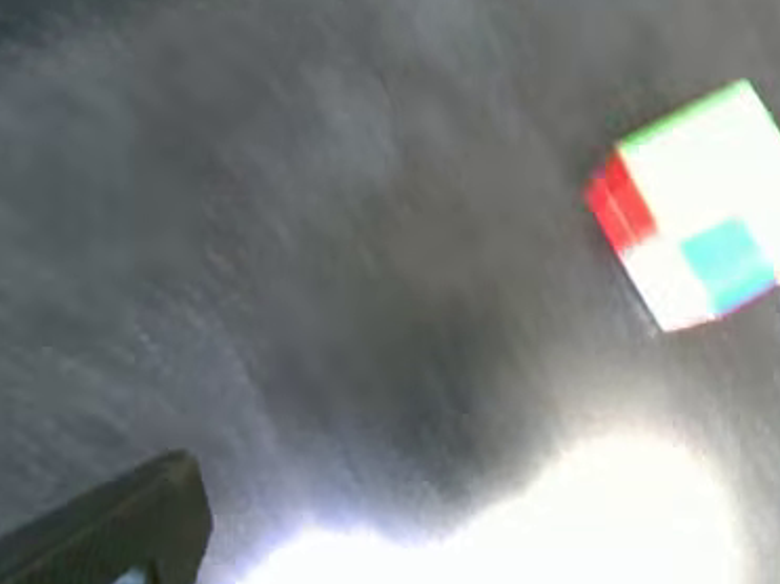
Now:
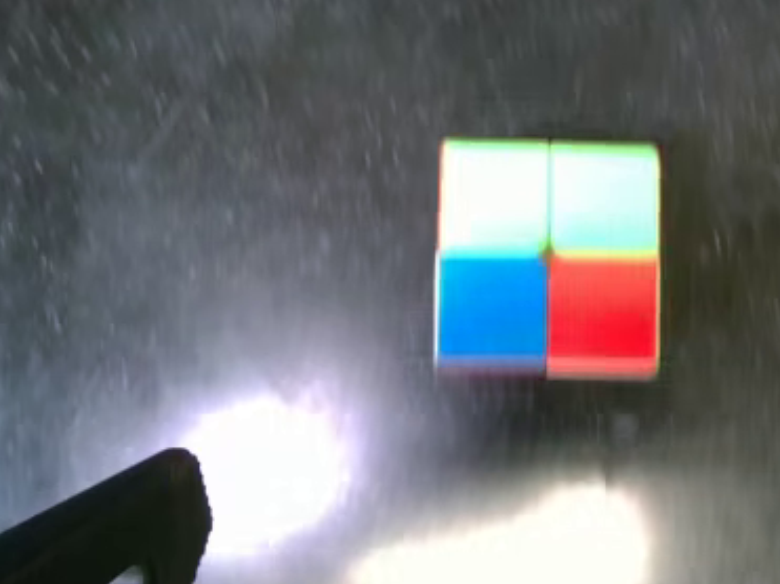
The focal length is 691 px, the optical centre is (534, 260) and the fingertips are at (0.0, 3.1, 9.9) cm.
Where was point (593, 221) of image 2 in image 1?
[747, 164]
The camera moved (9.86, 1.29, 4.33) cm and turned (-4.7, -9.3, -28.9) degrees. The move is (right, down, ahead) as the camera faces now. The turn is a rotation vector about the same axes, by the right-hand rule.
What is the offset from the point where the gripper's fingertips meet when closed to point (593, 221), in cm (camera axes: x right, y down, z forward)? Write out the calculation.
Match in image 1: (747, 164)
Lens distortion: small
Without the rotation = (747, 164) rotated by (4.7, 9.3, 28.9) degrees = (912, 253)
Parallax in x = 912 − 593 = 319 px
Pixels from centre = 912 − 534 = 378 px
Depth = (focal length × move right − pixels from centre × move ahead) / parallax = (691 × 9.86 − 378 × 4.33) / 319 = (6813.26 − 1636.74) / 319 = 5176.52 / 319 = 16.2 cm
Right of the camera = (x − centre x) × depth / focal length = (593 − 534) × 16.2 / 691 = 1.4 cm
Down from the camera = (y − centre y) × depth / focal length = (221 − 260) × 16.2 / 691 = -0.9 cm
Offset = (right, down, depth) − fingertips = (1.4, -0.9, 16.2) − (0.0, 3.1, 9.9) = (1.4, -4.0, 6.3) cm
Would the fingertips close on that exact spot? no
